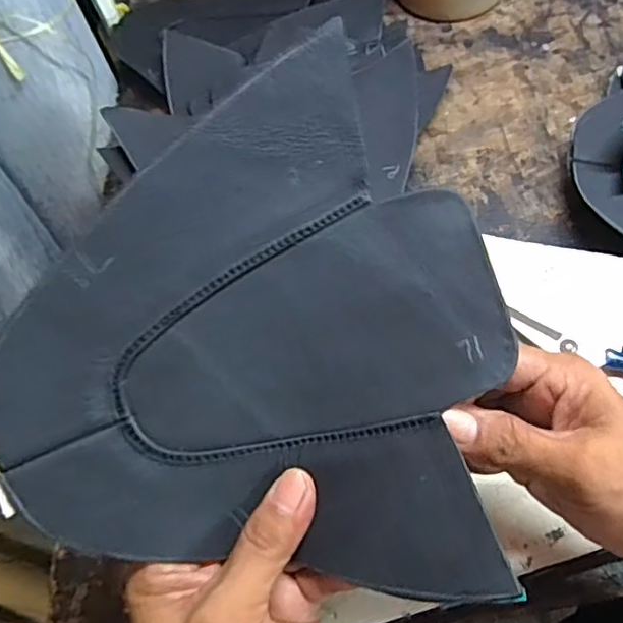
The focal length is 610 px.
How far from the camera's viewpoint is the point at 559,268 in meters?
0.378

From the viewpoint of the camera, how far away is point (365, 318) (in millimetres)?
250

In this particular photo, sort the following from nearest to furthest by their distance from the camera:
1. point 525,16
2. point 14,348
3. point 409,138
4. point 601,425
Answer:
point 601,425
point 14,348
point 409,138
point 525,16

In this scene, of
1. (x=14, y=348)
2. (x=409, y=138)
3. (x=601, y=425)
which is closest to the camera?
(x=601, y=425)

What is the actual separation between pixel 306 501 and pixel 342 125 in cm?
15.1

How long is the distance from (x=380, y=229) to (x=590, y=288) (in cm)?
19.2

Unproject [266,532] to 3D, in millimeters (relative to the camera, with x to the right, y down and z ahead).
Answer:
(-14, 84, 244)

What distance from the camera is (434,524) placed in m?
0.221

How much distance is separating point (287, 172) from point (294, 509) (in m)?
0.133

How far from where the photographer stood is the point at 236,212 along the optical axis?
0.247 metres

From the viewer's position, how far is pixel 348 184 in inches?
9.78

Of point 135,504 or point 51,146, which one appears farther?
point 51,146

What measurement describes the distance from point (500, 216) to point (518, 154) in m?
0.063

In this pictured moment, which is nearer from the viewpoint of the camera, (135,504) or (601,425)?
(601,425)

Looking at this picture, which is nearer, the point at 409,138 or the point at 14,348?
the point at 14,348

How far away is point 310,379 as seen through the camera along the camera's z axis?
0.256m

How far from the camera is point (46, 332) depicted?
0.243 metres

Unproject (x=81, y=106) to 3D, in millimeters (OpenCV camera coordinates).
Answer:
(-172, -164, 536)

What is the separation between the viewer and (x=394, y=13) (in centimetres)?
55.9

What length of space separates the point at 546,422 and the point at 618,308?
16.5 cm

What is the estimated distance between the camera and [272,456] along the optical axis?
25.8cm

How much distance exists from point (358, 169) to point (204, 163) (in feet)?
0.191

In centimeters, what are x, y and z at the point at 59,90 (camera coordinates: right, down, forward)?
(-18.3, -17.1, 52.2)
